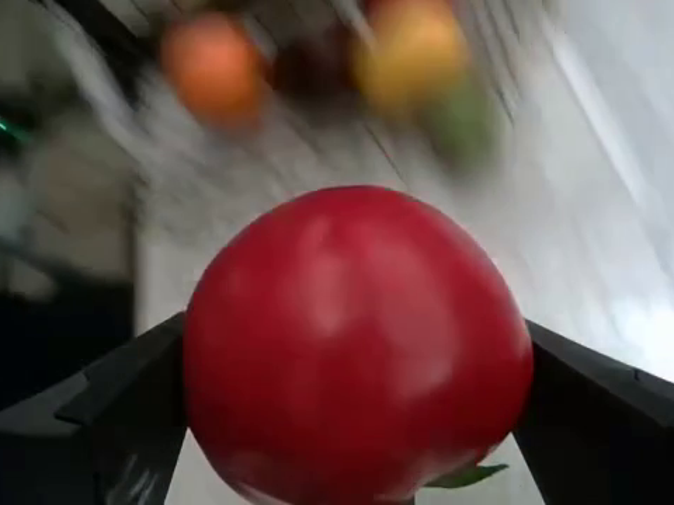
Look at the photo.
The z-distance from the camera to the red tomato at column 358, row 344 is 7.0cm.
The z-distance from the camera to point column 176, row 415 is 8.9cm.
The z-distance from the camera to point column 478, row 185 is 29.7cm.
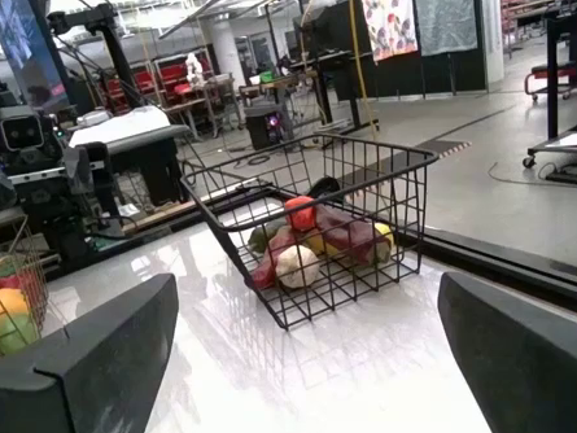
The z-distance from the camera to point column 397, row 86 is 609.3cm.
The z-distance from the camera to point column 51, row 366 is 5.9cm.
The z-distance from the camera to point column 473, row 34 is 523.6cm.
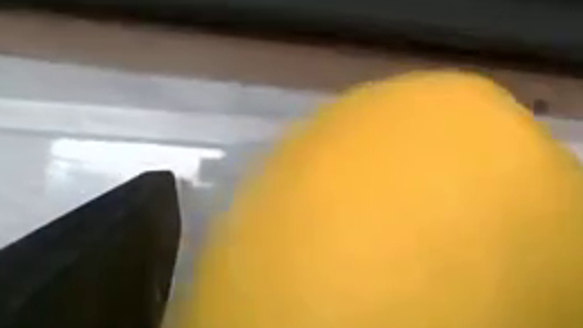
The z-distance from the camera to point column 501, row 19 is 12.8cm.
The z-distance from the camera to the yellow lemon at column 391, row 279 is 8.9cm.
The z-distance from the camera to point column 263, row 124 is 13.9cm.
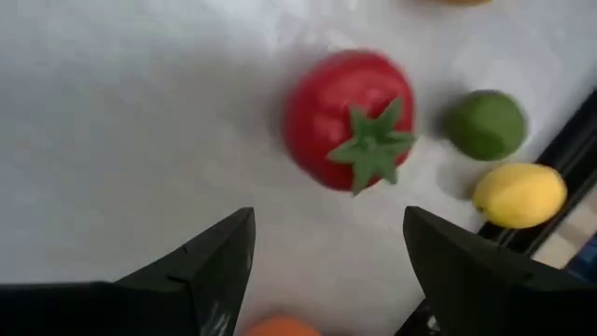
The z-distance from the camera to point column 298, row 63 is 18.7cm.
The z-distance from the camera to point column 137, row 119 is 17.0cm.
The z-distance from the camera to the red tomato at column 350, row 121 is 14.5cm.
